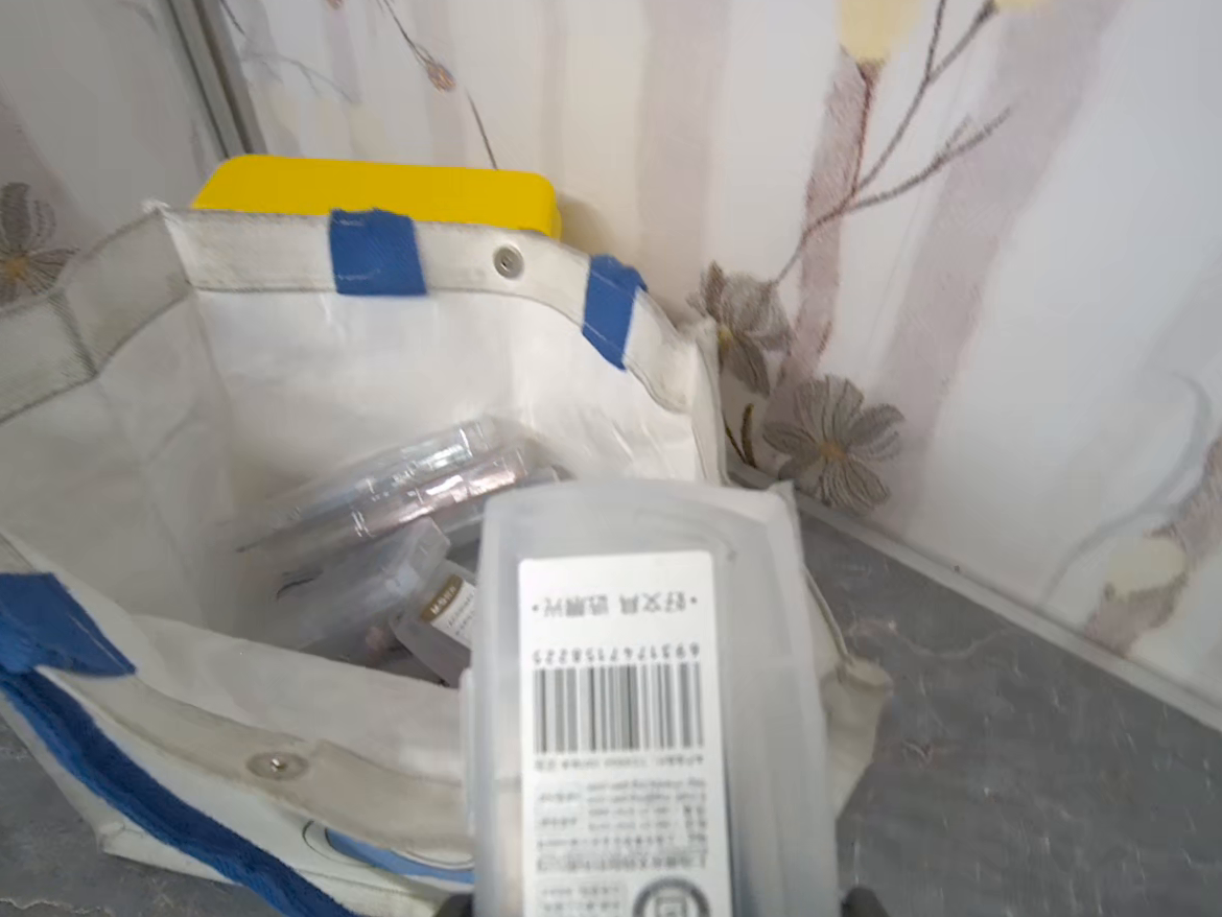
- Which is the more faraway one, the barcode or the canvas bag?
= canvas bag
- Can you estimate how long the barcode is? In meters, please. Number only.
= 0.018
